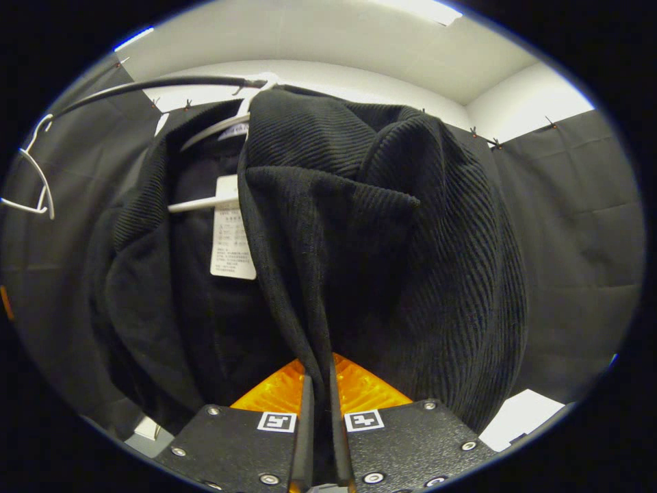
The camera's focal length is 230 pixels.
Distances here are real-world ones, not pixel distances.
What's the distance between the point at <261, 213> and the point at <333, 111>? 9.8 cm.
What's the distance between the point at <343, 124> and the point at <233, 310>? 18.5 cm.
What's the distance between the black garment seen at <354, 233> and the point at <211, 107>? 22.6 cm.
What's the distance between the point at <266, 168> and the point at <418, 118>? 9.8 cm.
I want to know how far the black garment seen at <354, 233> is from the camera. 11.9 cm.
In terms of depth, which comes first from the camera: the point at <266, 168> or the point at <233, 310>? The point at <266, 168>.
